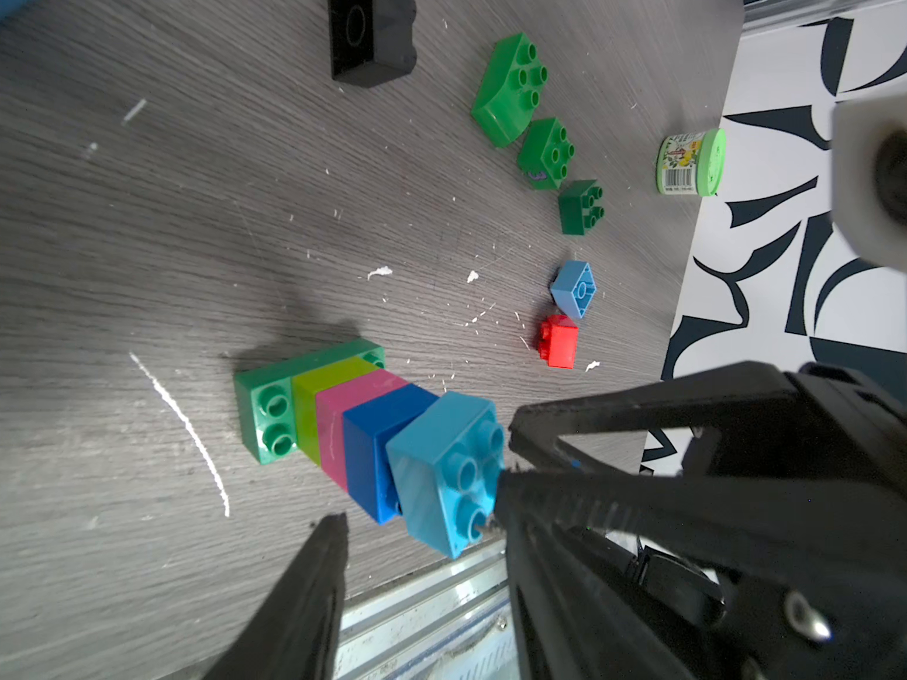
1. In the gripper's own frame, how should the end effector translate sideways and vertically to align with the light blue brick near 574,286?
11.9 centimetres to the right / 3.2 centimetres down
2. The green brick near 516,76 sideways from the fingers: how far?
5.2 centimetres to the right
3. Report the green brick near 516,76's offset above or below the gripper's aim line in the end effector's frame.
10.1 centimetres up
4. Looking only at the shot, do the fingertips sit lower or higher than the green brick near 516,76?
Lower
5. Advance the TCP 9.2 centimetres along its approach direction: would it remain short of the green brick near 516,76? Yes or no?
Yes
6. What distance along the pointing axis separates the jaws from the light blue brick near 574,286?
22.3 centimetres
